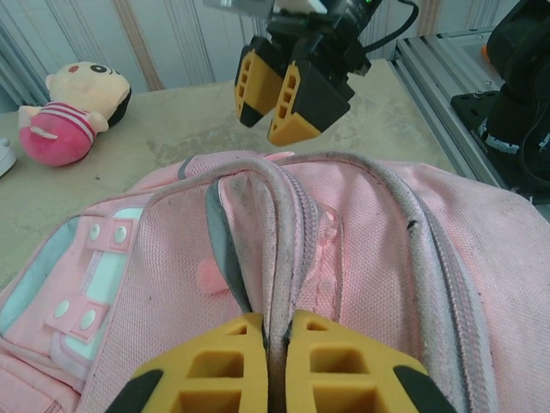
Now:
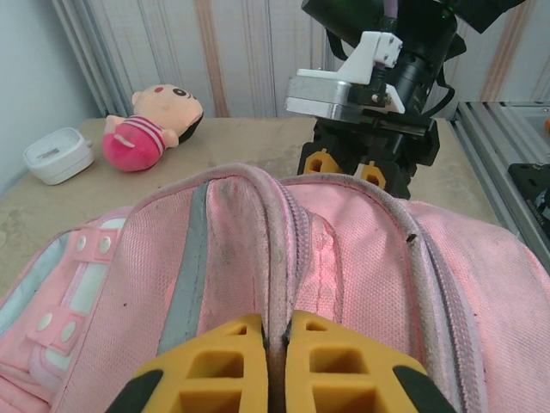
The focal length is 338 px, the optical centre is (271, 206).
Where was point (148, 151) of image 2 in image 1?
[75, 141]
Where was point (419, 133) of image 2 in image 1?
moved
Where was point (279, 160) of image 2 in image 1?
[222, 128]
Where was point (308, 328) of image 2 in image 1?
on the gripper
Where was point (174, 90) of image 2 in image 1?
[92, 67]
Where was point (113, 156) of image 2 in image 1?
[36, 151]
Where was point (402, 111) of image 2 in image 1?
moved
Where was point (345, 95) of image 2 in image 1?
moved
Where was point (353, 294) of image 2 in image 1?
moved
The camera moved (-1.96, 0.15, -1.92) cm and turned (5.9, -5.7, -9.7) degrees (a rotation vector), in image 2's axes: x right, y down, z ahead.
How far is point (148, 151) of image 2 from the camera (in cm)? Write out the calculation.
Same point in image 1: (75, 141)
Lens distortion: small
With the camera's turn undone = (75, 141) rotated by (-5.9, 5.7, 9.7) degrees = (130, 152)
Shift in x = 130 - 148 = -18 px
Pixels from centre = 130 - 271 = -141 px
Depth = (focal length * move right - pixels from centre * move ahead) / shift = (338 * (-1.96) - (-141) * (-1.92)) / (-18) = (-662.48 - 270.72) / (-18) = -933.2 / (-18) = 51.8 cm
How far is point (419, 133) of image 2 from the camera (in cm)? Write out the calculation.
Same point in image 1: it moved, so can't triangulate
Depth by eye: about 22.8 cm
